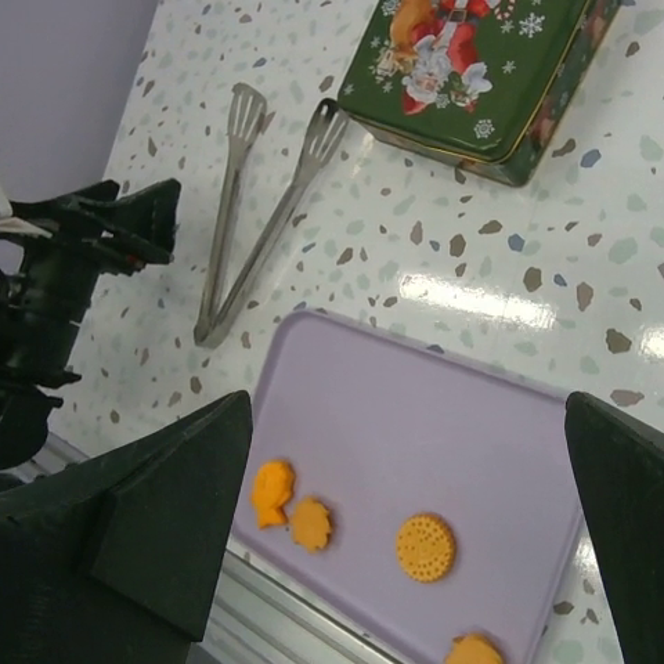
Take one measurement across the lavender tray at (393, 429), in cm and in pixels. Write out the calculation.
Real span: about 22.3 cm
Opposite edges: (358, 625), (452, 359)
Span in the image = sqrt((452 - 358)^2 + (625 - 359)^2) = 282 px
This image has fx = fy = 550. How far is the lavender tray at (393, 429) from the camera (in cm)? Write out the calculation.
Depth = focal length * real span / span in the image = 550 * 22.3 / 282 = 43.5 cm
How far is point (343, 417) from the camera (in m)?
0.466
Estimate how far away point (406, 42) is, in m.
0.419
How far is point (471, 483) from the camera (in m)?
0.403
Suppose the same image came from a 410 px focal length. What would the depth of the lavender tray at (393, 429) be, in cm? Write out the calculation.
Depth = focal length * real span / span in the image = 410 * 22.3 / 282 = 32.4 cm
